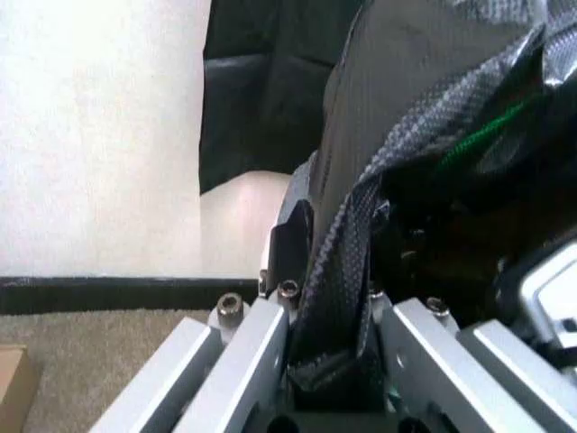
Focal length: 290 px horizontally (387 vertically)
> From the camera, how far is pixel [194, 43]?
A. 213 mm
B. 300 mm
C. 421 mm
B
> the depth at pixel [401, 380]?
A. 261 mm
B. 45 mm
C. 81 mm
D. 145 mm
C
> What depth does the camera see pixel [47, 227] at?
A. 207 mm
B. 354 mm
B
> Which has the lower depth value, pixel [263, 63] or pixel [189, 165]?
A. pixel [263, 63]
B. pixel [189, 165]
A
